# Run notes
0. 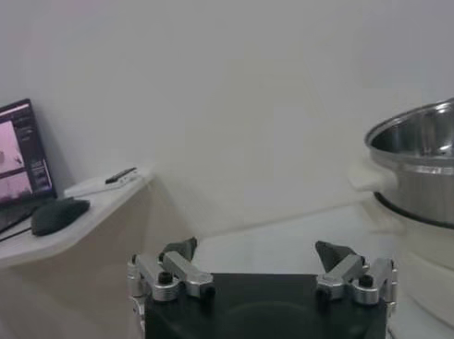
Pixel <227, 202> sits 75 cm from the camera.
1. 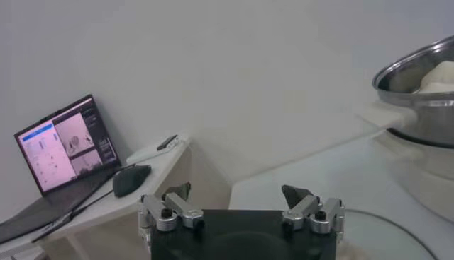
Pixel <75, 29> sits 68 cm from the camera.
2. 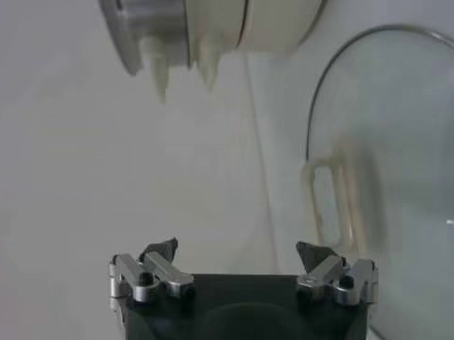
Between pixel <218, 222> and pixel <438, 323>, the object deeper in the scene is pixel <218, 222>.
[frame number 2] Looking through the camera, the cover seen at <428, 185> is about 23 cm away.
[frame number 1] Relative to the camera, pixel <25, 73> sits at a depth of 75 cm.
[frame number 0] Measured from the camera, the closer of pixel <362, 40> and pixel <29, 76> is pixel <362, 40>.
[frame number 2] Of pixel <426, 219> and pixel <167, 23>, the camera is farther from pixel <167, 23>.
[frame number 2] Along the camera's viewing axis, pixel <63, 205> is 63 cm out.
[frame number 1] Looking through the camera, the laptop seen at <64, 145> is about 77 cm away.
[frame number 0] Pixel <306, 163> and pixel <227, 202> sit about 21 cm from each other.
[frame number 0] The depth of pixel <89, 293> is 91 cm.
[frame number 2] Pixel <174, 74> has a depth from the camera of 65 cm.
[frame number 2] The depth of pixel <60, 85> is 63 cm.
